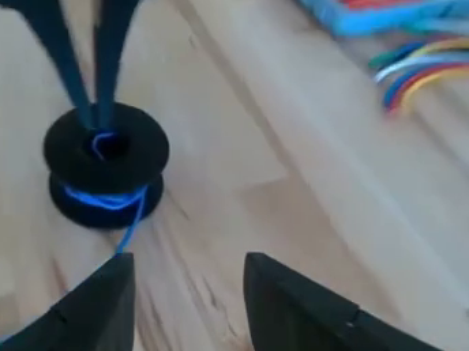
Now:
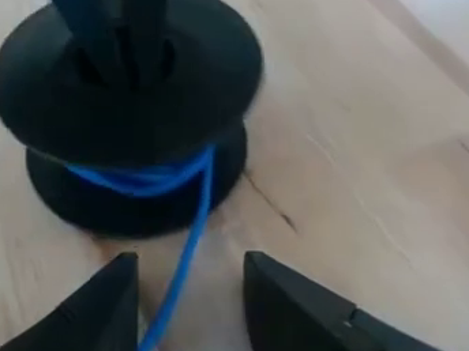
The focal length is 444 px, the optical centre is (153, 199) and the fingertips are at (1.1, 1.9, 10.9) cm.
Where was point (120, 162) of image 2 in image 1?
[104, 192]
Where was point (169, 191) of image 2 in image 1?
[125, 207]
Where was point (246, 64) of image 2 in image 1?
[162, 150]
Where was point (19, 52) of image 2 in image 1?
[57, 136]
